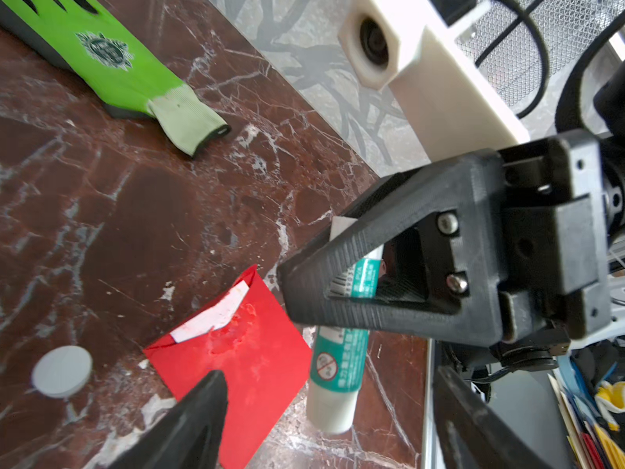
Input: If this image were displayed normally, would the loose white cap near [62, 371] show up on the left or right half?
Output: left
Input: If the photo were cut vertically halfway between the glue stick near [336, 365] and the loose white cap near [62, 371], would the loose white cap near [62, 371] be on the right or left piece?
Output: left
